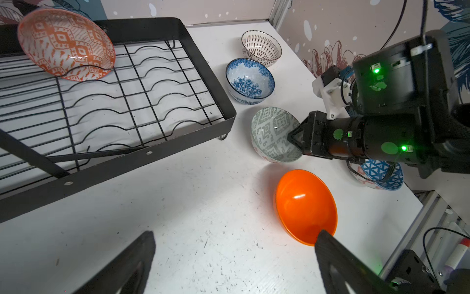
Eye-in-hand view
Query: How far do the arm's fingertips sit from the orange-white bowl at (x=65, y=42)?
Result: Around 17.0 inches
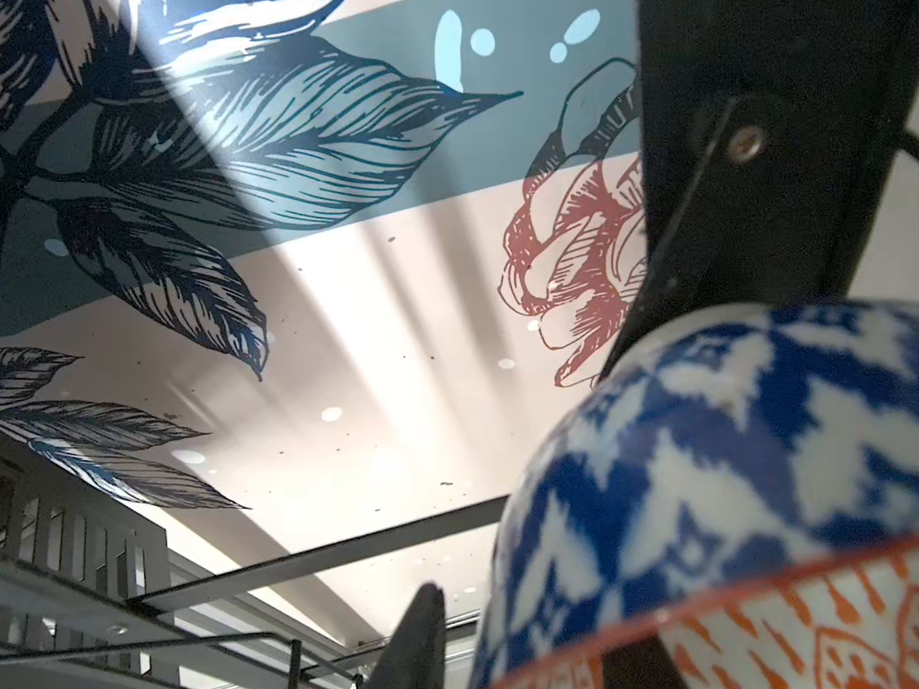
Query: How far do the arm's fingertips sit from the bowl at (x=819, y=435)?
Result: Around 2.6 inches
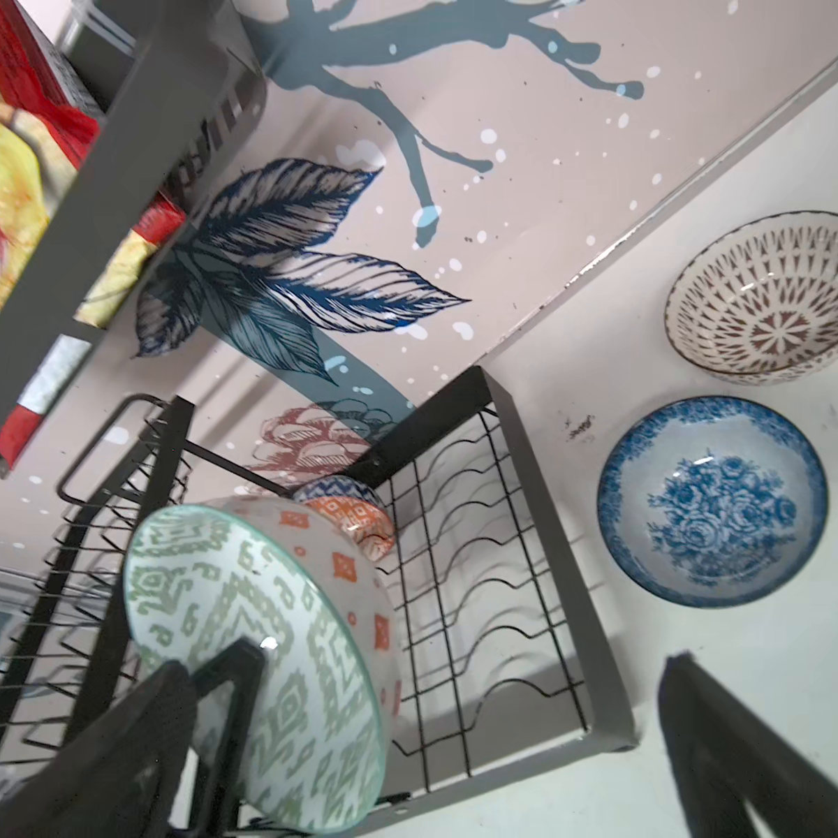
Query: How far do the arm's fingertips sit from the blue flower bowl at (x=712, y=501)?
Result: Around 11.0 inches
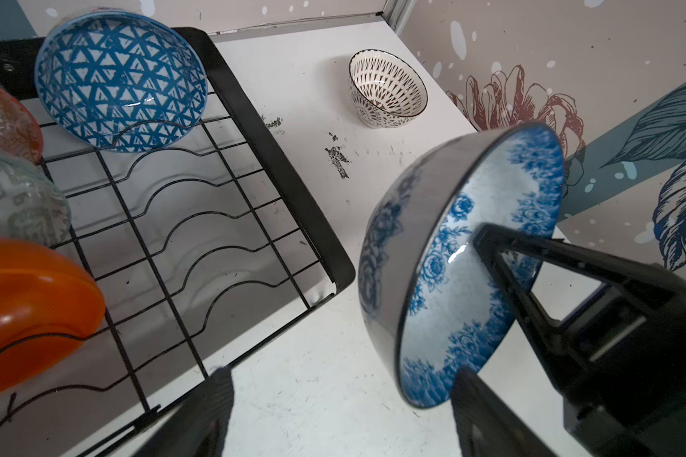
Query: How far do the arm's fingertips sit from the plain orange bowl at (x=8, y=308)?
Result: Around 8.2 inches
